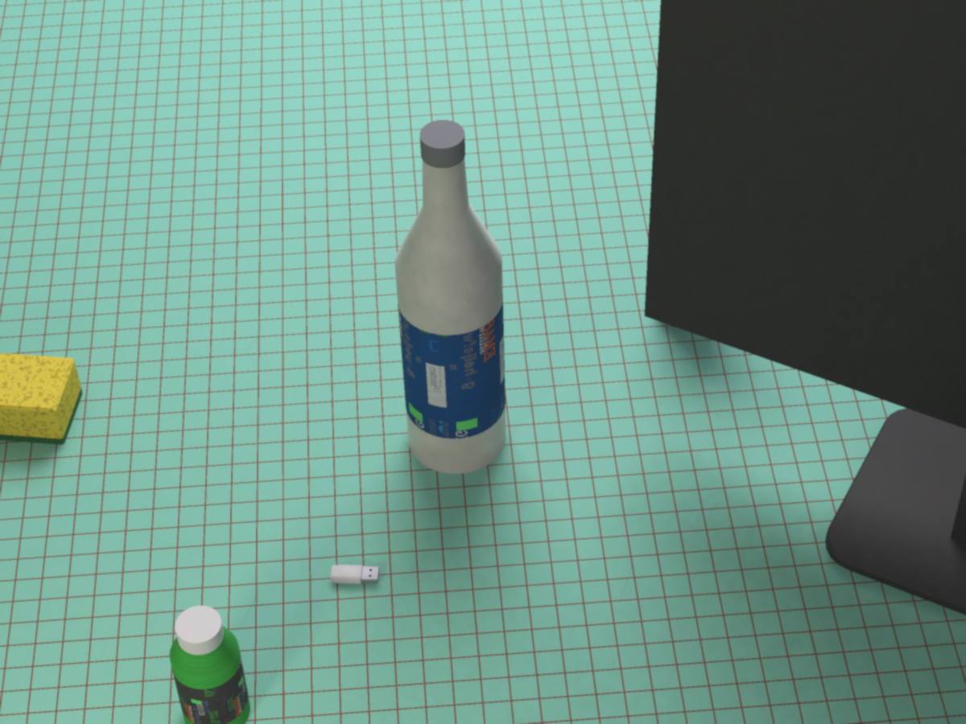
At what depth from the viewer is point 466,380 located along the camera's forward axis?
139.6 cm

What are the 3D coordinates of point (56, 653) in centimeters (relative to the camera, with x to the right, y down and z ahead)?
(-30.1, 20.6, 136.1)

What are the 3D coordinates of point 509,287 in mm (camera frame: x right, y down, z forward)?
(23, -62, 1610)

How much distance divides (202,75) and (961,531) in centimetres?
84.4

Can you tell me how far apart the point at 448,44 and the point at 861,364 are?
0.643m

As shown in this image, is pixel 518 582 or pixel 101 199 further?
pixel 101 199

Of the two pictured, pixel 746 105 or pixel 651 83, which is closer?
pixel 746 105

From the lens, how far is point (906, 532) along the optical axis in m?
1.406

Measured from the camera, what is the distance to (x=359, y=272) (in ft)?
5.338

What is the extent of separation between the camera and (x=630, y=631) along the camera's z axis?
1362 mm

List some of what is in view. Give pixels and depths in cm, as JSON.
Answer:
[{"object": "USB stick", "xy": [354, 574], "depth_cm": 139.4}]

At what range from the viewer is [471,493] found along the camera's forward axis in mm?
1454

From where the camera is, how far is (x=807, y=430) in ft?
4.890

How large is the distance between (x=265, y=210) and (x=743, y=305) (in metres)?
0.491

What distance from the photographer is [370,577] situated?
1394mm

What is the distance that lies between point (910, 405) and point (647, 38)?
1.978ft

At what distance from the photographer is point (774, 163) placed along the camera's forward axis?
128.3 centimetres

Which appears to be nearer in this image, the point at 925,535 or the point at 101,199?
the point at 925,535
